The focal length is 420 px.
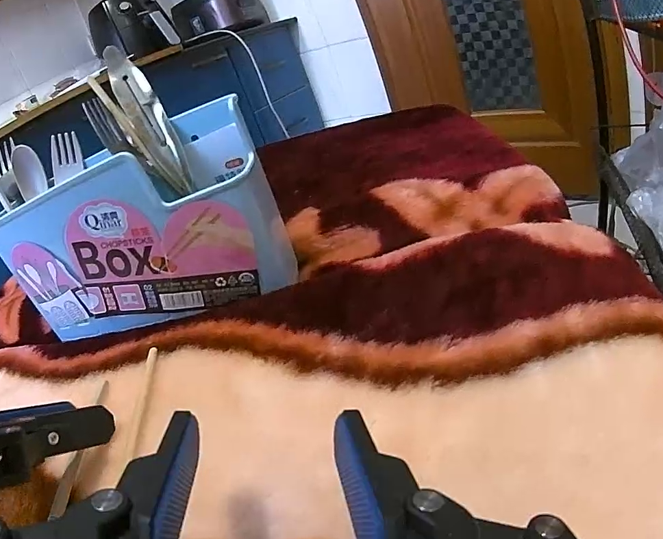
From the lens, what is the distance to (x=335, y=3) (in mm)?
1293

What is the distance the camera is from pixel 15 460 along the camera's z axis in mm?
93

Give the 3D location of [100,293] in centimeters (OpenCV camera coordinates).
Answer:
(-14.3, 1.3, 23.3)

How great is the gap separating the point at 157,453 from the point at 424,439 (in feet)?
0.289

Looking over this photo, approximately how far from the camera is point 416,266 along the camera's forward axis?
210 millimetres

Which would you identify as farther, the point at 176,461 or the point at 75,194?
the point at 75,194

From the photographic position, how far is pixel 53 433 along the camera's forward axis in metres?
0.130

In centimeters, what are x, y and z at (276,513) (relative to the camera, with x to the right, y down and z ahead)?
(-1.6, 8.1, 12.2)

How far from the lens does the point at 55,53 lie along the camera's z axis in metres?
1.082

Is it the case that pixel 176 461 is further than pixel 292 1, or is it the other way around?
pixel 292 1

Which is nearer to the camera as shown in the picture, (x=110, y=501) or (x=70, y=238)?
(x=110, y=501)

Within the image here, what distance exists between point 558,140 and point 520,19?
411mm

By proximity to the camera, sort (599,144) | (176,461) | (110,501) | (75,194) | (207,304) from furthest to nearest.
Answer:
1. (599,144)
2. (207,304)
3. (75,194)
4. (176,461)
5. (110,501)

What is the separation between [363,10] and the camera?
1.216m

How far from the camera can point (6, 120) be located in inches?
38.12

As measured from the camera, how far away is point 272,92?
52.64 inches

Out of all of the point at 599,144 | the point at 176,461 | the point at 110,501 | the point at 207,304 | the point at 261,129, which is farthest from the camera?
the point at 261,129

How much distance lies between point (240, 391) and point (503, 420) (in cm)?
10.9

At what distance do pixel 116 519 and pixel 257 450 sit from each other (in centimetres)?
8.7

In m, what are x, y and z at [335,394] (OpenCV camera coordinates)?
(0.002, 0.049, 0.160)

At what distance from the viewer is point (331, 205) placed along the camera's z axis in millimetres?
309

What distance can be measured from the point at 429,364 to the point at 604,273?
0.102 meters

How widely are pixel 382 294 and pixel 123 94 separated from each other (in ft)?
0.651
